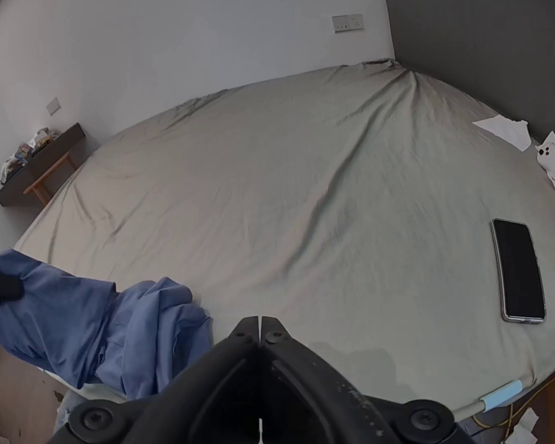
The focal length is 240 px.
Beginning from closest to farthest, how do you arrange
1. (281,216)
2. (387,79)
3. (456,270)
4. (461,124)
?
1. (456,270)
2. (281,216)
3. (461,124)
4. (387,79)

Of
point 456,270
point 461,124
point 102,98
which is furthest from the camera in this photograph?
point 102,98

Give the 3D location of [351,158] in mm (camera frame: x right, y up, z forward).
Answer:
(150, 126, 452)

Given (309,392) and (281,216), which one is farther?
(281,216)

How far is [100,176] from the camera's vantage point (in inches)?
31.55

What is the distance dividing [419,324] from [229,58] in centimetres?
145.9

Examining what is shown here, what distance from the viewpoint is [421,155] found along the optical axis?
410mm

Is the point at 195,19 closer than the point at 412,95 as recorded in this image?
No

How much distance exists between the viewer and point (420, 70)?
0.842m

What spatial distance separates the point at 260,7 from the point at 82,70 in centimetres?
127.7

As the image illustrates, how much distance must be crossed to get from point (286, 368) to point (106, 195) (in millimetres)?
802

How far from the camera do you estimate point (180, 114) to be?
3.664ft

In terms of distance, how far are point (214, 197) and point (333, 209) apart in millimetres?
238

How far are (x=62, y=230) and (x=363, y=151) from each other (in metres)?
0.901

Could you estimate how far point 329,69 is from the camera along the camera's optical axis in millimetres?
1119

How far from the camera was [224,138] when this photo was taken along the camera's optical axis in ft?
2.237

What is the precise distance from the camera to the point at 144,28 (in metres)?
0.941

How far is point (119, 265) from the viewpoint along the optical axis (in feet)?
1.257

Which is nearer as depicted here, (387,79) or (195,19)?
(387,79)

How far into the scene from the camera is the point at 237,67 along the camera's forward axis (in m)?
1.173

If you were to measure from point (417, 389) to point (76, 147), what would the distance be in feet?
7.687

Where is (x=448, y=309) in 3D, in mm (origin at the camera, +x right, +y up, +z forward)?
(194, -99, 213)

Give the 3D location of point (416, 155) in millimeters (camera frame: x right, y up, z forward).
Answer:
(279, 130, 413)
